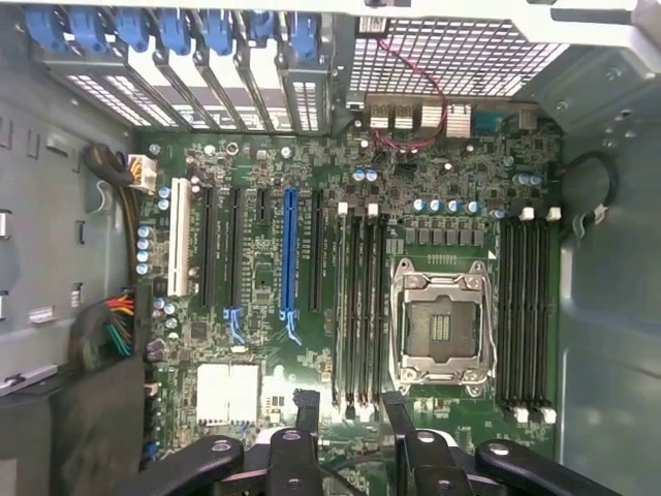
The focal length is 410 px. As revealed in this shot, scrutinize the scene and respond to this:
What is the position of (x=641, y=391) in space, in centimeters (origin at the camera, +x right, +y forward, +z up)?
(17.8, 23.0, -7.9)

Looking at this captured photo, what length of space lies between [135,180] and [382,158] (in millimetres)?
179

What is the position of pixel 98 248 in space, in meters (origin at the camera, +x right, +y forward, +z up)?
(-0.154, 0.270, 0.003)

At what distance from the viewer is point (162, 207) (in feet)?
0.99

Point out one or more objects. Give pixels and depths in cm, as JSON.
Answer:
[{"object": "green motherboard", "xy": [443, 195], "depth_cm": 31.2}]

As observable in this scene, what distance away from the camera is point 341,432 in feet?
1.00

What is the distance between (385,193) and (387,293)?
0.08m

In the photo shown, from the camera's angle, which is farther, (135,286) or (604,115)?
(135,286)

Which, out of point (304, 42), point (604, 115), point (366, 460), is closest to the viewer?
point (304, 42)

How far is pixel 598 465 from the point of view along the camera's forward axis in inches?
10.33

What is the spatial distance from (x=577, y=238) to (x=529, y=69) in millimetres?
130

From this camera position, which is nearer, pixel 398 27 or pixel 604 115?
pixel 398 27

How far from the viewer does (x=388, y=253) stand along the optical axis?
0.31 metres

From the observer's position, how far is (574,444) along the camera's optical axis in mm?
288

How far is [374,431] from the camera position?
30.7 cm

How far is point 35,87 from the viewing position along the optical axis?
0.21 metres

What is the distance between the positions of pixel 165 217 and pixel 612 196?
0.31m

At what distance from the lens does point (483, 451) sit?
9.9 centimetres
